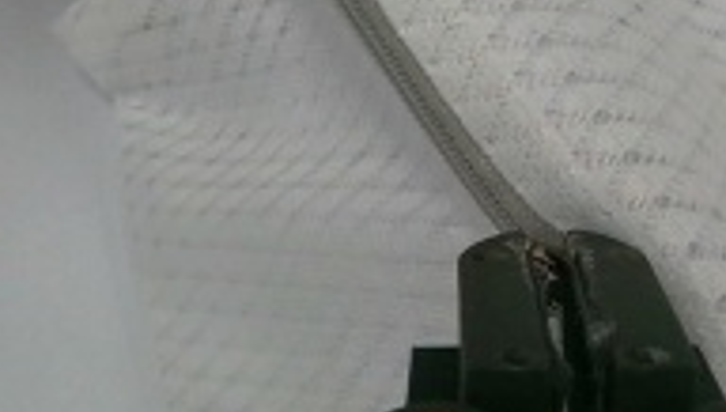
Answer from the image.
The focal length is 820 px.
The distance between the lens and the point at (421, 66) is 0.114 m.
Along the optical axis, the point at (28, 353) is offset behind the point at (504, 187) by 0.065 m.
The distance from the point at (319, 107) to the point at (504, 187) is 0.063 m.
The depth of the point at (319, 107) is 0.163 m.
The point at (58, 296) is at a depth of 0.177 m.
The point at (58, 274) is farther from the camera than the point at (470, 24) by 0.067 m.
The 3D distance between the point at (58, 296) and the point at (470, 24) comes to 0.108 m.
